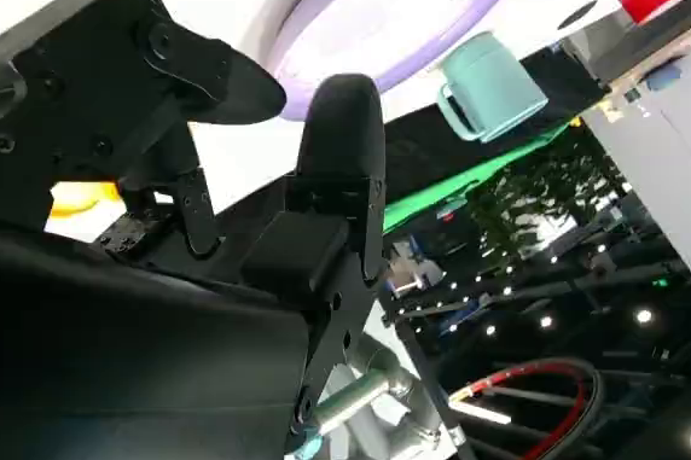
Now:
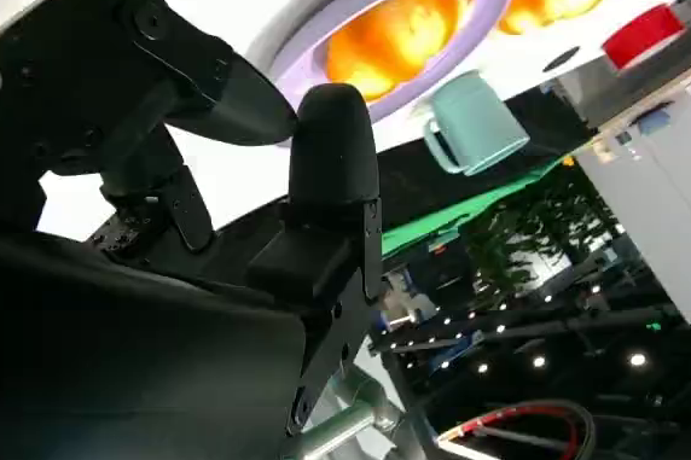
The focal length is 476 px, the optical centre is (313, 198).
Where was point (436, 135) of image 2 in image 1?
[449, 100]
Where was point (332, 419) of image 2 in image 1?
[347, 388]
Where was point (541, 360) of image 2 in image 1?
[548, 320]
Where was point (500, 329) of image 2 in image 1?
[507, 291]
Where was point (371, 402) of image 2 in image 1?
[384, 370]
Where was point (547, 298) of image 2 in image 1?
[553, 259]
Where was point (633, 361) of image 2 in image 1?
[640, 318]
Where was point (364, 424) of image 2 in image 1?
[378, 392]
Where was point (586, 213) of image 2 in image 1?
[592, 173]
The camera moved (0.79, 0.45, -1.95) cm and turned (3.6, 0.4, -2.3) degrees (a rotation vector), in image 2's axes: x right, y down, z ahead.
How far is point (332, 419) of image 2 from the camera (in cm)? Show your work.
Match in image 1: (347, 388)
Lens distortion: small
Without the rotation = (347, 388) rotated by (-3.6, -0.4, 2.3) degrees = (336, 425)
Disparity in y = 425 - 419 = 6 px, too small to triangulate
Depth by eye: about 128.5 cm
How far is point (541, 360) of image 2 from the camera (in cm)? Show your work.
Match in image 1: (548, 320)
Lens distortion: small
Without the rotation = (548, 320) rotated by (-3.6, -0.4, 2.3) degrees = (543, 361)
Disparity in x = 543 - 541 = 2 px, too small to triangulate
Depth by eye: about 451.1 cm
